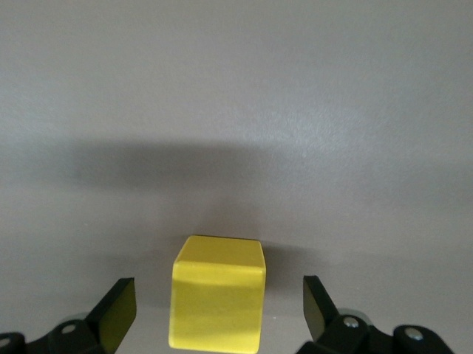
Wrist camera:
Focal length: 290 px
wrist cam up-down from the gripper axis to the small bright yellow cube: up by 0.01 meters
